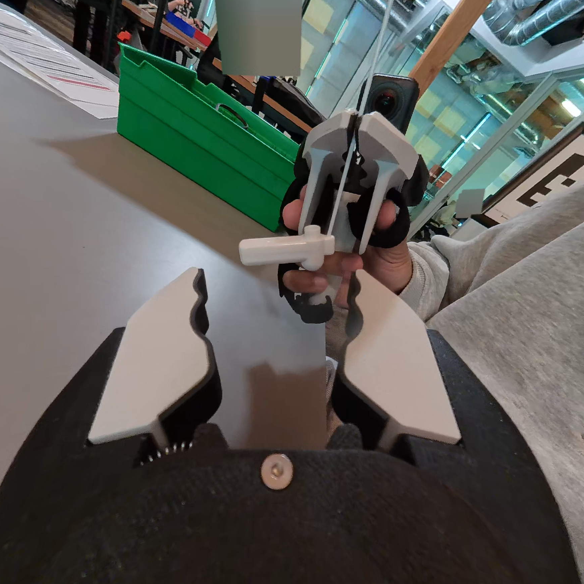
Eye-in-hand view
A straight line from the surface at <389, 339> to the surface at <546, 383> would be 16.7 cm long.
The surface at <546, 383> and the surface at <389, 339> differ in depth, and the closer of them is the surface at <389, 339>.
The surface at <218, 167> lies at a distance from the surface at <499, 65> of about 562.4 cm.
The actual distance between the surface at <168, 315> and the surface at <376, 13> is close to 717.0 cm.
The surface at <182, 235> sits 28.5 cm from the camera.
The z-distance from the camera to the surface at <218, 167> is 37.3 cm.
